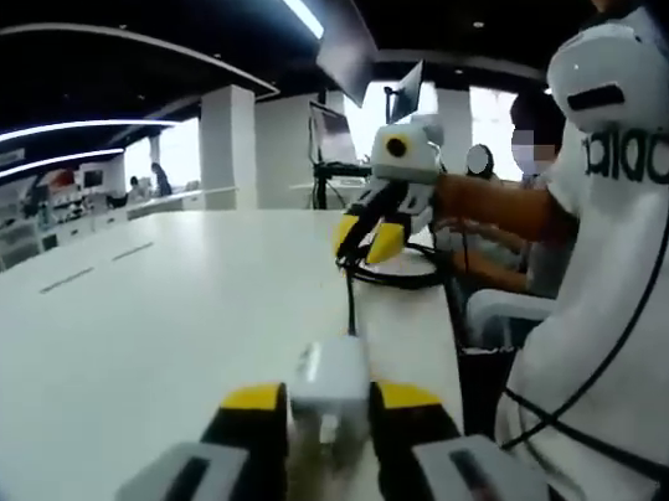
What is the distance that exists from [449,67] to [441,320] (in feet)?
15.296

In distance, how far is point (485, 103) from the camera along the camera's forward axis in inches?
137.75

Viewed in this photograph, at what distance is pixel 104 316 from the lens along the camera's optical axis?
198 mm

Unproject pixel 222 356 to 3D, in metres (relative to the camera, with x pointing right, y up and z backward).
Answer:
(-0.081, -0.077, -0.167)

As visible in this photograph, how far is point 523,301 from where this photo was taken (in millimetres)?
378

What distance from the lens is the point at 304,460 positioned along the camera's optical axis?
92 millimetres

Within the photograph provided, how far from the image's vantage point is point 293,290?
10.85 inches

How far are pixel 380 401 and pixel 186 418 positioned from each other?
4.29 inches

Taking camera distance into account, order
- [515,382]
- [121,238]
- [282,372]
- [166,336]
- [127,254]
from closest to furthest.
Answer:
1. [282,372]
2. [166,336]
3. [515,382]
4. [127,254]
5. [121,238]

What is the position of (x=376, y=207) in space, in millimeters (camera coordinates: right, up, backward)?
(46, 47, -280)

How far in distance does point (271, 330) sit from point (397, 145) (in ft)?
0.751

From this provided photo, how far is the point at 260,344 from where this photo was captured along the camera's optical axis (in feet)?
0.603

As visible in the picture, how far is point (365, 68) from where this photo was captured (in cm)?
100.9

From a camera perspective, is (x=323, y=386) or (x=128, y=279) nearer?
(x=323, y=386)

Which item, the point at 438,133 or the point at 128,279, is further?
the point at 128,279

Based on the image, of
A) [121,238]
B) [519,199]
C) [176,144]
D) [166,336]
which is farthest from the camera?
[176,144]

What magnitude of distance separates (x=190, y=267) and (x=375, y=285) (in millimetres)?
271

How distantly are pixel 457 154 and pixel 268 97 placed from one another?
381.4 centimetres

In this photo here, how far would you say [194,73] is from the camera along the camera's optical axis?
297.3 cm

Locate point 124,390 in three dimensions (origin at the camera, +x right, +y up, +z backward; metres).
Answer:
(-0.142, -0.093, -0.115)

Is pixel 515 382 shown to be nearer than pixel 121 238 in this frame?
Yes

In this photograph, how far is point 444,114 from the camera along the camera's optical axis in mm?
3807

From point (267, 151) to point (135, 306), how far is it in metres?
5.223
